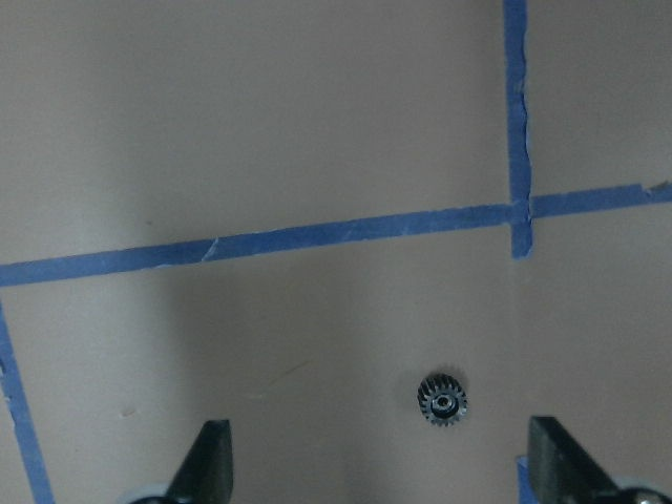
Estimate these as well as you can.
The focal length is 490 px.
How much reach is still needed along the approach axis to get level with the gear seen at (442, 398)?
2.8 inches
With a tolerance of 0.7 inches, is the gripper pointed at the gear seen at (442, 398)? Answer yes or no.
no
